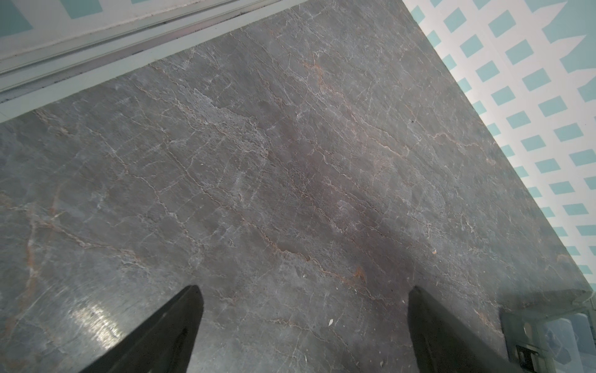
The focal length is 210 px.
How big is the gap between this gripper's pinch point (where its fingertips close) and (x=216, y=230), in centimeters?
12.7

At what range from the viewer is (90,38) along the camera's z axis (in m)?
0.200

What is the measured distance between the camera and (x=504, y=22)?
0.384 m

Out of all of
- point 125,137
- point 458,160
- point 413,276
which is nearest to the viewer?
point 125,137

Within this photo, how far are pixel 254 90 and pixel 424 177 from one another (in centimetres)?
28.5

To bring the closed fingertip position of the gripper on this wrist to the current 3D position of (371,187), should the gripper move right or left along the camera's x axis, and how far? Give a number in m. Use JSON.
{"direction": "right", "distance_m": 0.096}

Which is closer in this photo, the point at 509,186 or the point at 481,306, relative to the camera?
the point at 481,306

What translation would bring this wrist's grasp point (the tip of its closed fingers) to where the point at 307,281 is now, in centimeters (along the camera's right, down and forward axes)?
(0.7, 4.9, 12.5)

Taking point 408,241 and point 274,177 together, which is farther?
point 408,241

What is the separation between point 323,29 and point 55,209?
35.5 cm

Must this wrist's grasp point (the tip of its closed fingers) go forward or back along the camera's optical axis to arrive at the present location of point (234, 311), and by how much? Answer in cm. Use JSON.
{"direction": "forward", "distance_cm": 9.1}

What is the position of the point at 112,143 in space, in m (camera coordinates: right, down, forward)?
(-0.161, -0.029, 0.176)

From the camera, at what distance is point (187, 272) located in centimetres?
17.8

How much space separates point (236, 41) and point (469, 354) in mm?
302

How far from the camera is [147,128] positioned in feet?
0.621

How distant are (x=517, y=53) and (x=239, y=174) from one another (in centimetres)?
55.4

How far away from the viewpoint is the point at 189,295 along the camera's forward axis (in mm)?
92

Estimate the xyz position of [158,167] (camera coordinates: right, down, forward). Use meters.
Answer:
(-0.129, -0.011, 0.186)

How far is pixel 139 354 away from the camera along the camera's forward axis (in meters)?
0.066

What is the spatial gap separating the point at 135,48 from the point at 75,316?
0.221 m

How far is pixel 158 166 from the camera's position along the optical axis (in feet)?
0.610

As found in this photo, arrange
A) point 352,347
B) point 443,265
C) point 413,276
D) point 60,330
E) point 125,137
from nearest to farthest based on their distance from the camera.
point 60,330
point 125,137
point 352,347
point 413,276
point 443,265

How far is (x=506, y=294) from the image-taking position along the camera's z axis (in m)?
0.356

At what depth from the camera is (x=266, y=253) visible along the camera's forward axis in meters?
0.208

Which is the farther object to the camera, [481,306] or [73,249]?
[481,306]

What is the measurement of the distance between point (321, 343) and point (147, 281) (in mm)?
170

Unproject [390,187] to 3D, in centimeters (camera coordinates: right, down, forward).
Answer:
(12.6, 0.9, 29.8)
